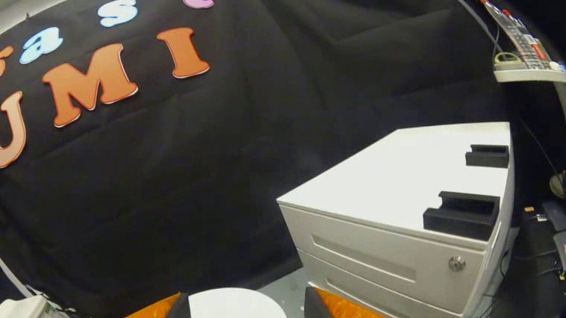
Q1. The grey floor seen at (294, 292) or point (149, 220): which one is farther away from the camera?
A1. It would be the grey floor seen at (294, 292).

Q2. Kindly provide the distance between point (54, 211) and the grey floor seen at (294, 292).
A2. Roughly 1330 mm.

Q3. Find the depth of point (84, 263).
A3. The camera is 791 mm from point (84, 263).

